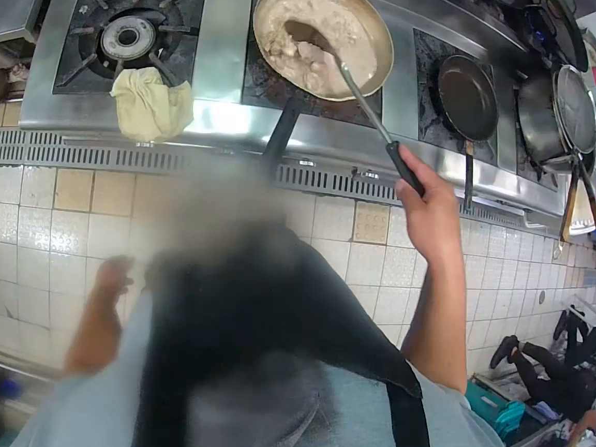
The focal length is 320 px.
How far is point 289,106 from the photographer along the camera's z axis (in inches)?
20.64

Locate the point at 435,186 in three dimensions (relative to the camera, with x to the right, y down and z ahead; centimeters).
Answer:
(17.4, -4.5, 37.1)

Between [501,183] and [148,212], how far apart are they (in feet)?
4.400

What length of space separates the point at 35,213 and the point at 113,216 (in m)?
0.417

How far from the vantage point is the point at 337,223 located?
1463 millimetres

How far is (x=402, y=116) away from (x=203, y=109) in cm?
98.7

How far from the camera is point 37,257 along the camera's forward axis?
3.698 ft

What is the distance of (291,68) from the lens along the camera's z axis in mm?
552

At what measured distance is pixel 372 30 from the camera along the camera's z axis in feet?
1.911

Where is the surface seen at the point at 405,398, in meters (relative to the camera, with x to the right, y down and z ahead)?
(0.086, 0.124, 0.199)

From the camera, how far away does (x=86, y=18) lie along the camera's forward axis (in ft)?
1.556

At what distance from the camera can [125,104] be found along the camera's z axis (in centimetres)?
51.0

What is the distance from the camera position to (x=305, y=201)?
1.413 m

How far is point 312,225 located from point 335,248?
0.155 m

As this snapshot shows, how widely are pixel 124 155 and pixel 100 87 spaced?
0.779 meters

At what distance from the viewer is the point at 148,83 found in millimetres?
505

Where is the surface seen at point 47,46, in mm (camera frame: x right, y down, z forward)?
(-506, -398, 445)

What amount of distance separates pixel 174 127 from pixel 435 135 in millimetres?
587
